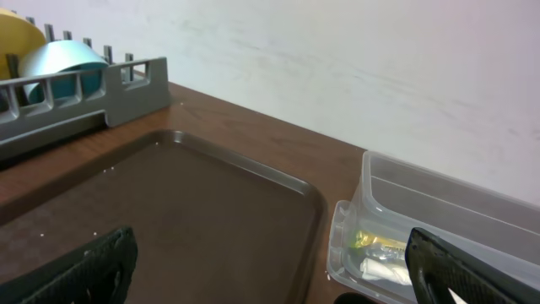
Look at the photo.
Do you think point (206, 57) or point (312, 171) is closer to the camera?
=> point (312, 171)
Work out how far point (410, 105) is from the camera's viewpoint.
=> 53.3 centimeters
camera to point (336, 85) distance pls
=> 56.2 centimeters
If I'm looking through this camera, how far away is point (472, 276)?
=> 6.4 centimeters
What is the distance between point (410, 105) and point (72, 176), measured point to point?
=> 56.7 centimeters
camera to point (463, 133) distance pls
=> 52.2 centimeters
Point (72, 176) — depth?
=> 32.7 centimeters
